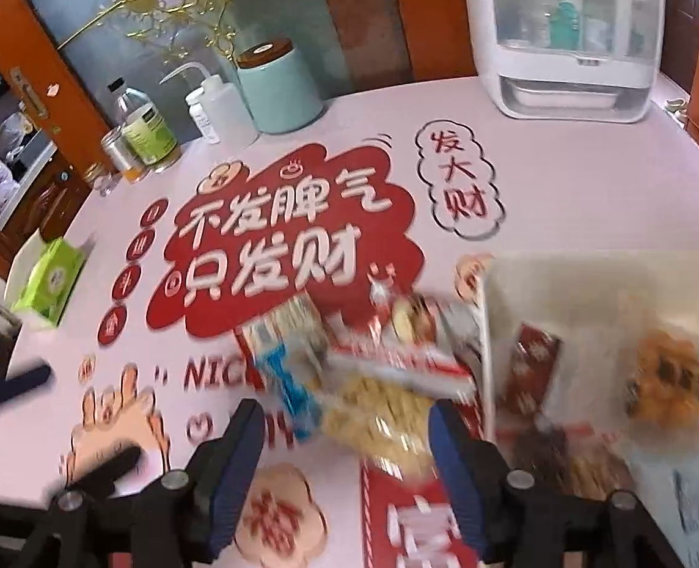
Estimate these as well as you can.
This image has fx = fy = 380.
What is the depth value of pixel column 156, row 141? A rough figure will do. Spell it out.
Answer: Fifty-five centimetres.
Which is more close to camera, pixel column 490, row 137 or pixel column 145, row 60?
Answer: Pixel column 490, row 137.
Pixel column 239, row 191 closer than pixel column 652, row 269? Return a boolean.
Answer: False
